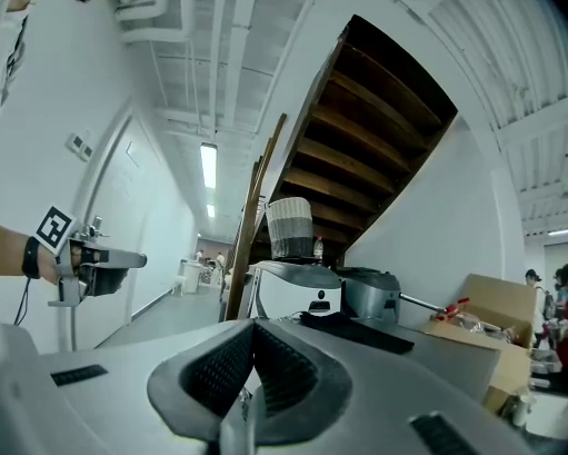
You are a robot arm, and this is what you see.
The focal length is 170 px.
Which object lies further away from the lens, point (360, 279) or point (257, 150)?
point (257, 150)
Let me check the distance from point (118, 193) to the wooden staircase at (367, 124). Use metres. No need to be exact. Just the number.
2.2
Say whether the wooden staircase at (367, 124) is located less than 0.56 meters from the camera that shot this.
no
